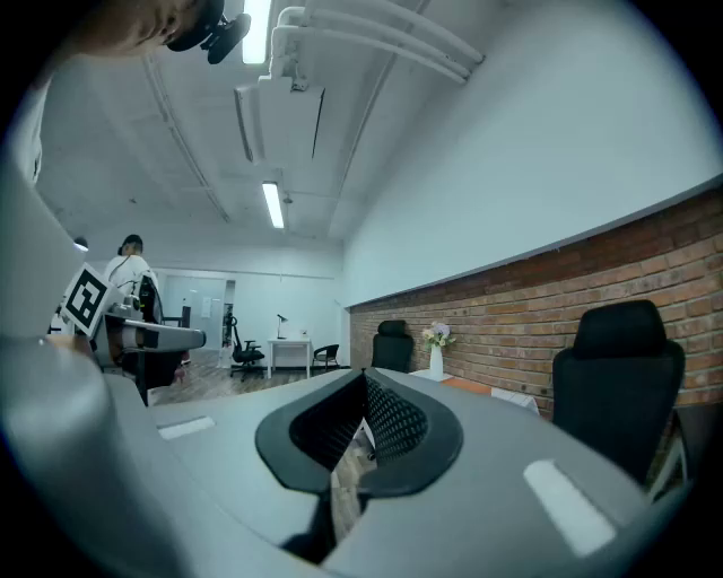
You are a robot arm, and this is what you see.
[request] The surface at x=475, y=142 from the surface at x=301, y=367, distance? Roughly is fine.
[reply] approx 415 cm
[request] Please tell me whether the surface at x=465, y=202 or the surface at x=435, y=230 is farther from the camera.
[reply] The surface at x=435, y=230, by depth.
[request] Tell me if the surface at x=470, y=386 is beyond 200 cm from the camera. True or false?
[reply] False
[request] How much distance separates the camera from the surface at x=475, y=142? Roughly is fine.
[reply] The camera is 74 cm from the surface at x=475, y=142.
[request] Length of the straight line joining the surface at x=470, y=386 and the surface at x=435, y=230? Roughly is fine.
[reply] It comes to 100 cm.
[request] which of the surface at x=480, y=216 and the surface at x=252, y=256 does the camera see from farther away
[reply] The surface at x=252, y=256, I'd say.
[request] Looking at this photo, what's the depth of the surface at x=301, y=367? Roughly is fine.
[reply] I'd estimate 326 cm.
